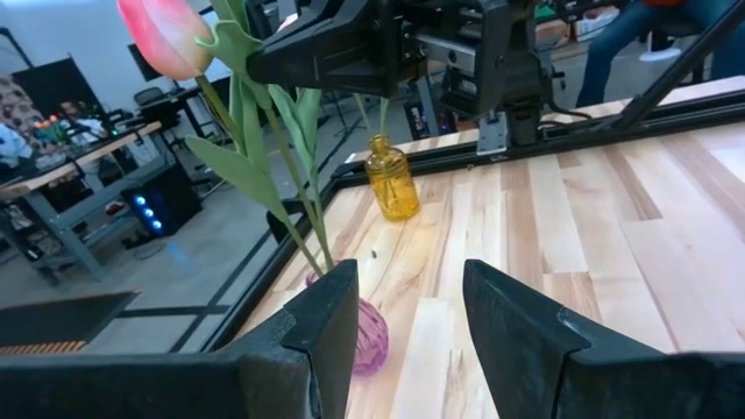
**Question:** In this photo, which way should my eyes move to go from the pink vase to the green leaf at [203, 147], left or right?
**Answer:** Left

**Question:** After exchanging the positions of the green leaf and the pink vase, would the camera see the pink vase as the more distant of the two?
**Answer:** No

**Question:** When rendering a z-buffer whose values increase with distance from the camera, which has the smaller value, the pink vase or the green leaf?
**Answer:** The green leaf

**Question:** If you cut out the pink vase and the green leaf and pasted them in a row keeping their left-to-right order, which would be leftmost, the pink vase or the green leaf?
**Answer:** The green leaf

